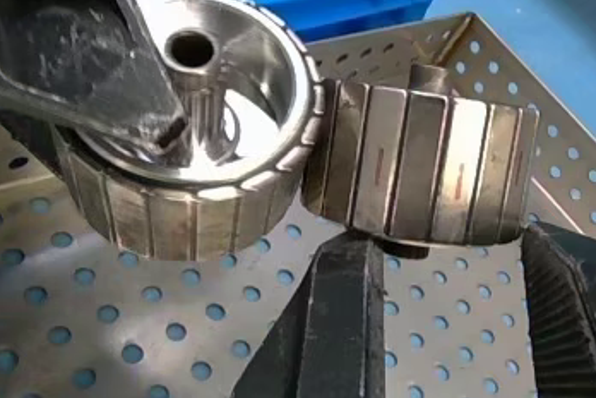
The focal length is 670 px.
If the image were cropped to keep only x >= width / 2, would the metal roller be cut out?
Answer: no
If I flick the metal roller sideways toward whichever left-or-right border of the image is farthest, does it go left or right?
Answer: left
